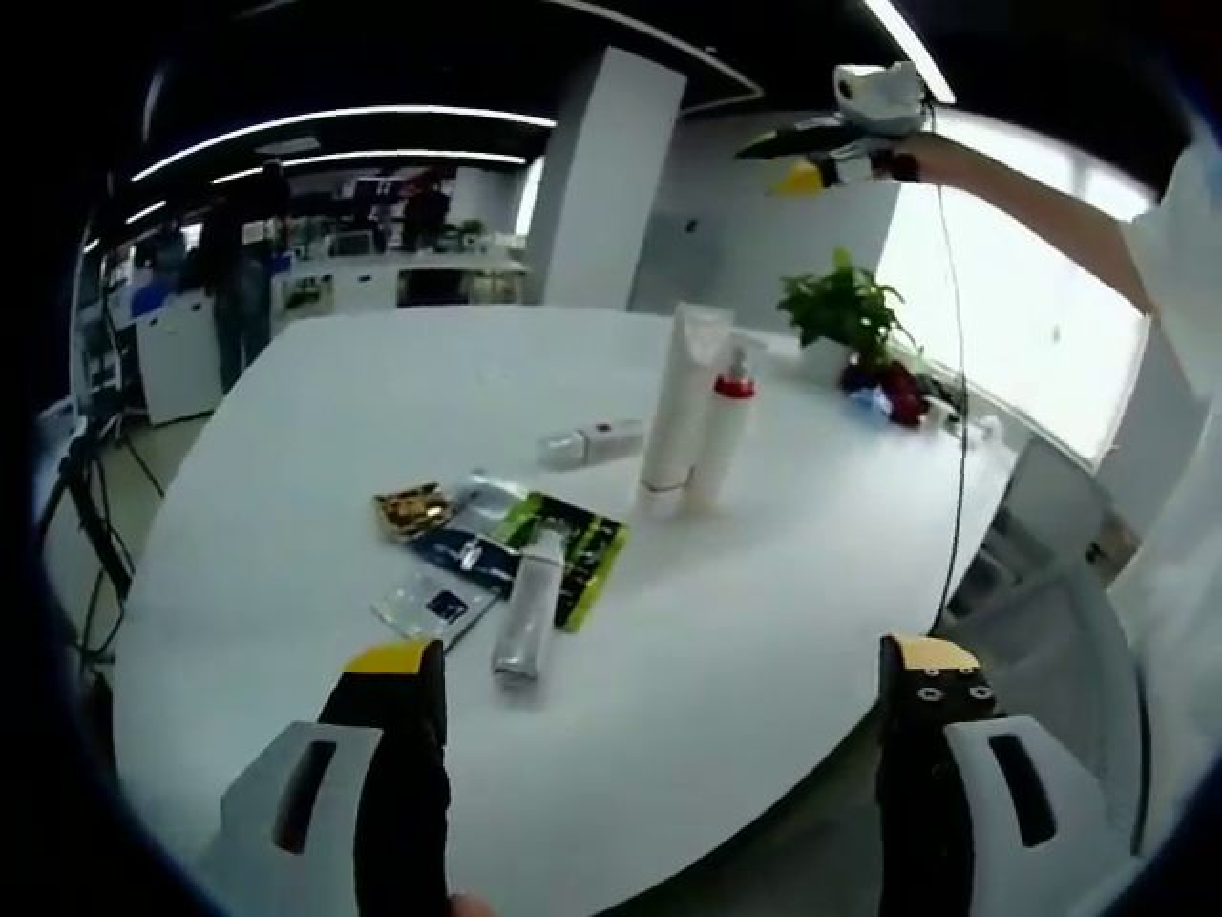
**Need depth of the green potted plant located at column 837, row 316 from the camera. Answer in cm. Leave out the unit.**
86.9

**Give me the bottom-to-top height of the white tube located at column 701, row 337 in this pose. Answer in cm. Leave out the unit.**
17.8

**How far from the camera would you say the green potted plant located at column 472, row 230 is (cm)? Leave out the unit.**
394.2

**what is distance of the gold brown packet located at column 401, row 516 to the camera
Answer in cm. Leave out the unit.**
28.0

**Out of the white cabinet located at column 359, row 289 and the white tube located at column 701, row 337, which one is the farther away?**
white cabinet

